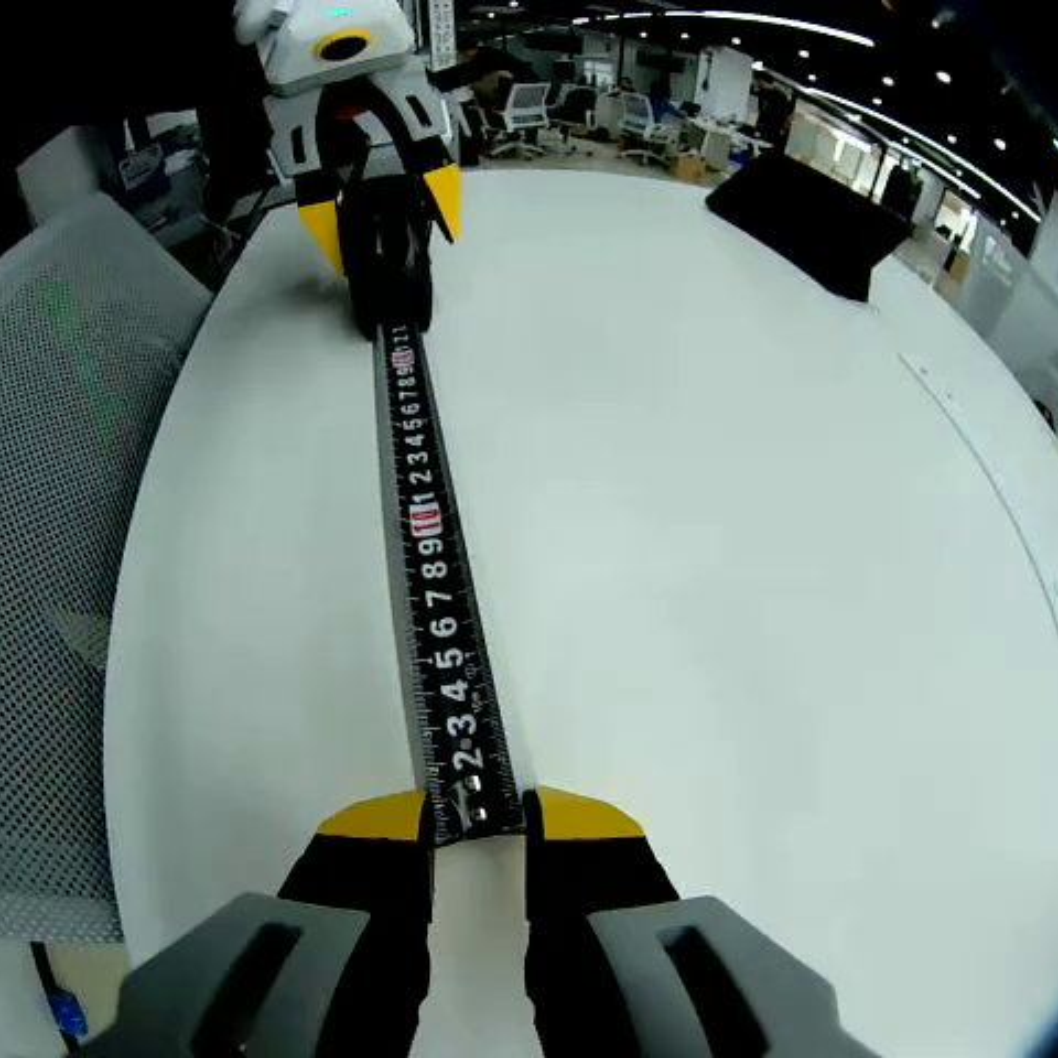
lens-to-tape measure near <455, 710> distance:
13.1 cm
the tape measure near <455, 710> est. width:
2.7 cm
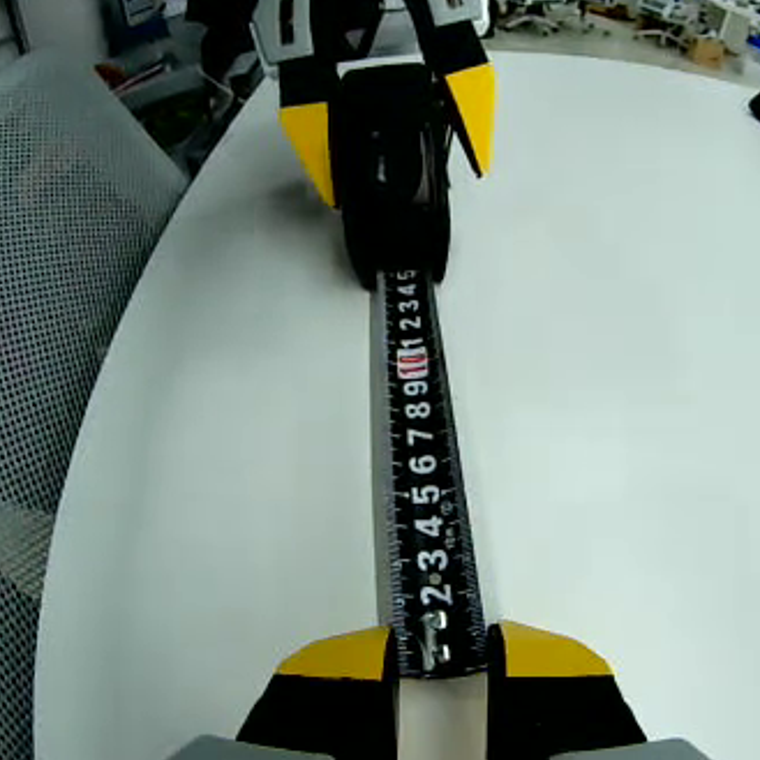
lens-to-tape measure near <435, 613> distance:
11.6 cm
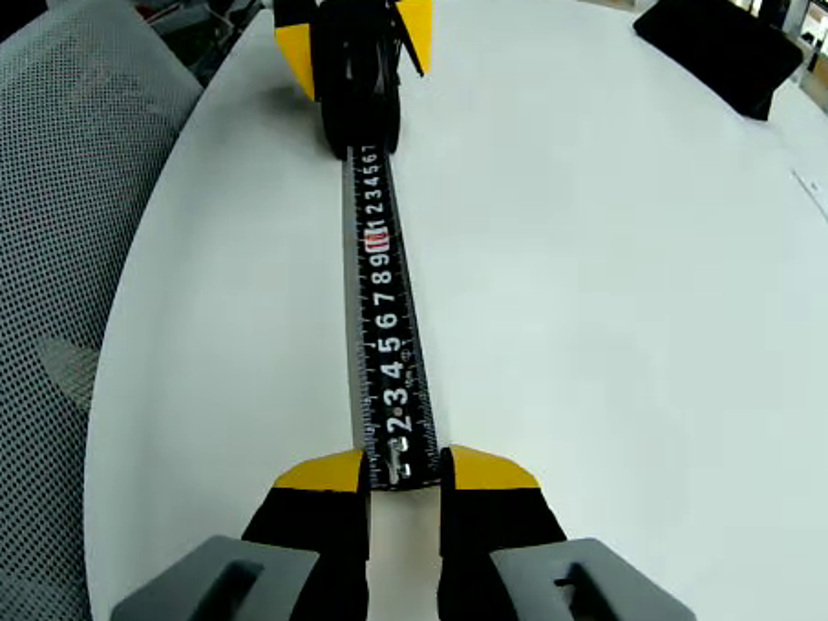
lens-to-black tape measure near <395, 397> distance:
12.9 cm
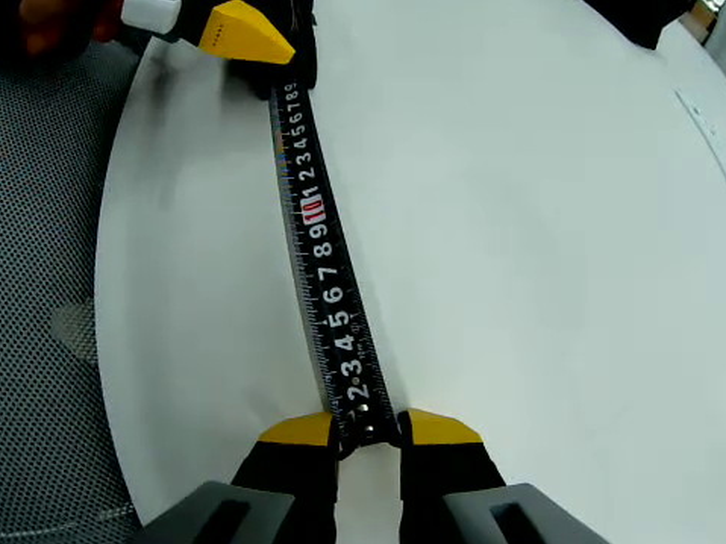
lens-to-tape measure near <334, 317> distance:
11.9 cm
